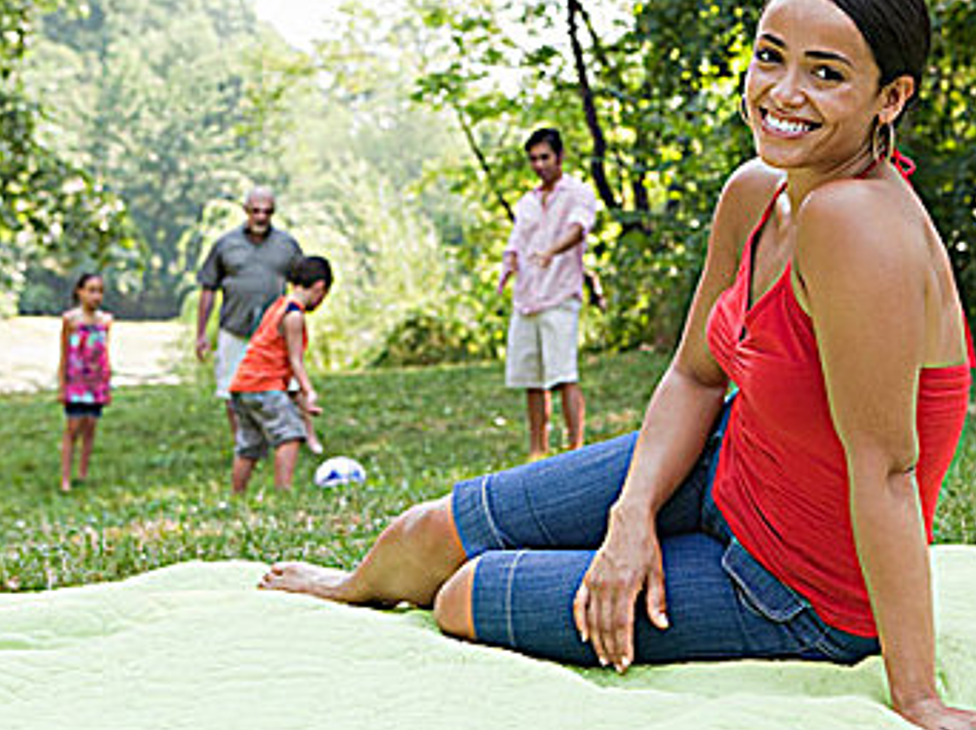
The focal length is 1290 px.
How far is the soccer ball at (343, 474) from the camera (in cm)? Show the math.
Endpoints: (313, 479), (366, 471)
Actual size ≈ 27.9 cm
Size in pixels = √((366 − 313)² + (479 − 471)²) = 54 px
Depth = focal length × actual size ÷ size in pixels = 1290 × 27.9 ÷ 54 = 666.5 cm
